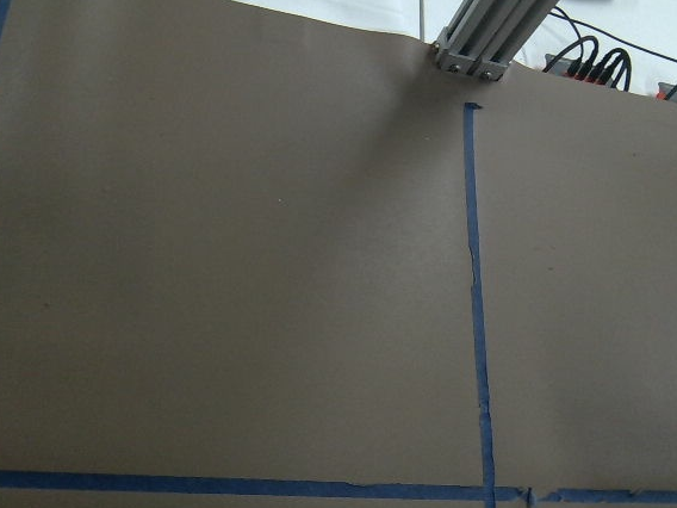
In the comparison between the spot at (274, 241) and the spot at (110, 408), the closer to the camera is the spot at (110, 408).
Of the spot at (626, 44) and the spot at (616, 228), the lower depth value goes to the spot at (616, 228).
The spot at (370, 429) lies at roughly 0.401m from the camera.
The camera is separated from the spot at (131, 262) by 0.399m.
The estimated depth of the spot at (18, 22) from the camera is 0.439m.
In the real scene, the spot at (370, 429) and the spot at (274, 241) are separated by 0.159m, point to point.
